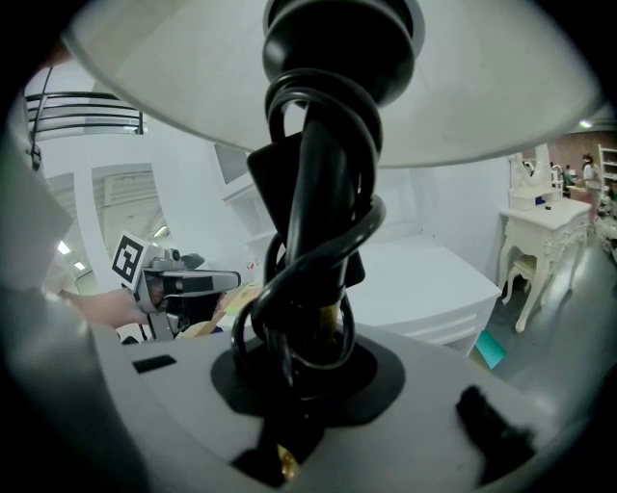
Question: Check if the spot at pixel (x=389, y=320) is closer to camera than the spot at pixel (x=210, y=265).
Answer: yes

Question: Farther one, the spot at pixel (x=197, y=151) or the spot at pixel (x=417, y=280)?
Answer: The farther one is the spot at pixel (x=197, y=151).

Question: Tell me which of the spot at pixel (x=208, y=236) and the spot at pixel (x=415, y=308) sits nearer to the lens.
Answer: The spot at pixel (x=415, y=308), I think.

Question: How far back from the lens is the spot at pixel (x=434, y=324)? (Unit: mm)
Answer: Looks like 290 mm.

Question: What's the straight distance from the spot at pixel (x=417, y=280) over to the spot at pixel (x=208, y=236)? (Unit: mm)
Answer: Roughly 1442 mm.

Question: Q: distance between the spot at pixel (x=415, y=308) and the spot at pixel (x=210, y=265)? (Unit: mm)
Answer: Somewhere around 1512 mm.

Question: Give the 3D distance separating the spot at pixel (x=197, y=151) and the spot at pixel (x=389, y=320). (Unit: mm)
Answer: About 1580 mm apart.

